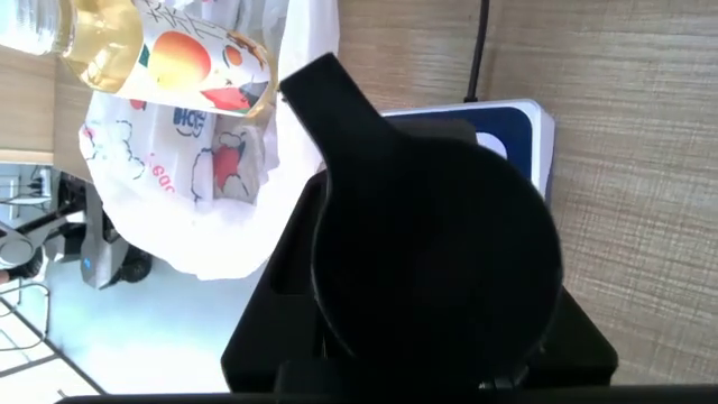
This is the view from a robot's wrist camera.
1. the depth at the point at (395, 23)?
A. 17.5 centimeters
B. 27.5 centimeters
B
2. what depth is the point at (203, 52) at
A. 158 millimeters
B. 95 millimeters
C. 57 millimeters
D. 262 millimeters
D
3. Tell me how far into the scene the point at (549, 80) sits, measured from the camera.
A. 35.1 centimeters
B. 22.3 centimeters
B
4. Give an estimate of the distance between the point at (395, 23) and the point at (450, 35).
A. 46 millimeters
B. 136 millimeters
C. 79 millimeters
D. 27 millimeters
A
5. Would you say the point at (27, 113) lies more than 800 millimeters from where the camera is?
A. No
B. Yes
A
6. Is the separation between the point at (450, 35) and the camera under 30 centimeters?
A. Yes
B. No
A
